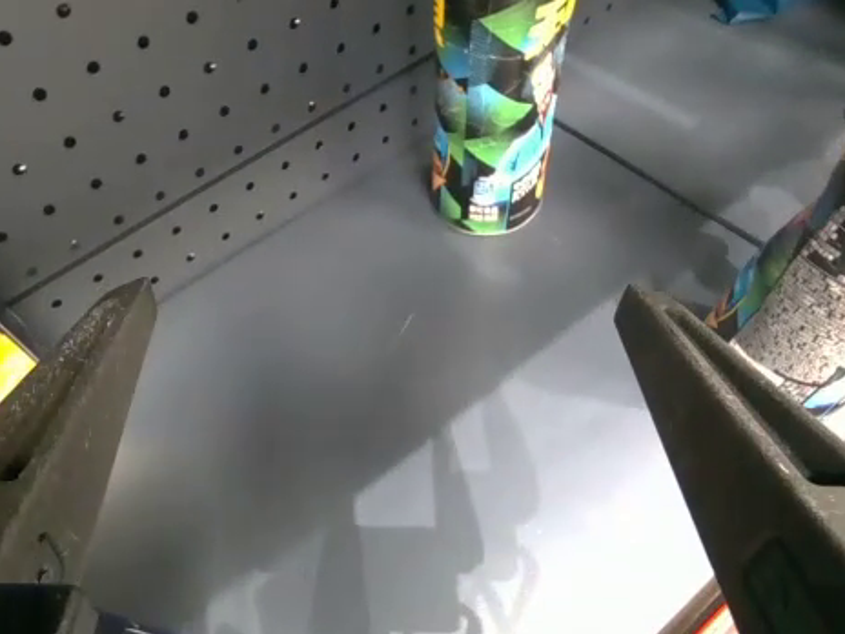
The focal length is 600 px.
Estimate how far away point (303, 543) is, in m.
0.27
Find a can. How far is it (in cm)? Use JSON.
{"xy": [498, 35], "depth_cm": 25.4}
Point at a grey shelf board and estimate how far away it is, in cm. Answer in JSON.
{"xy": [394, 481], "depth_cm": 28.4}
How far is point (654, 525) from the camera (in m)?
0.26
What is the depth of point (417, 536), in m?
0.27
